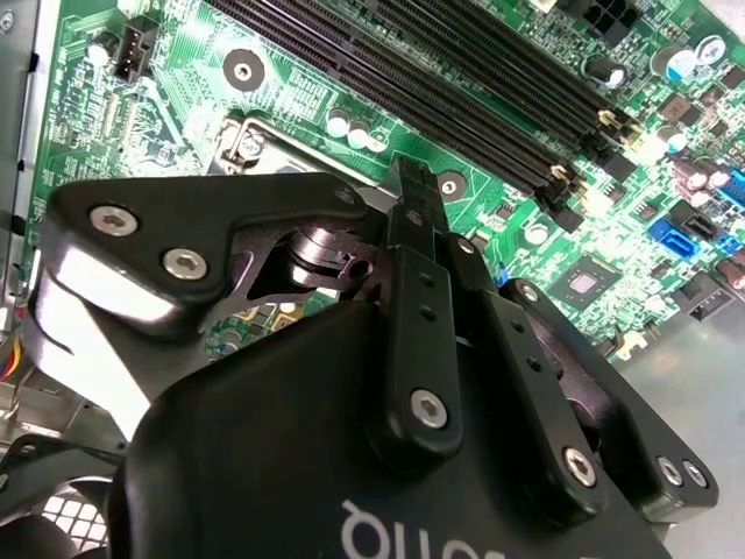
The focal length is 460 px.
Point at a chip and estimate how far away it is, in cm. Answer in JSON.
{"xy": [590, 276], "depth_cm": 18.3}
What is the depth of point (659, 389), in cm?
22.0
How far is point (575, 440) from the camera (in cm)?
7.8
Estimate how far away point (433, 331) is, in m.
0.086
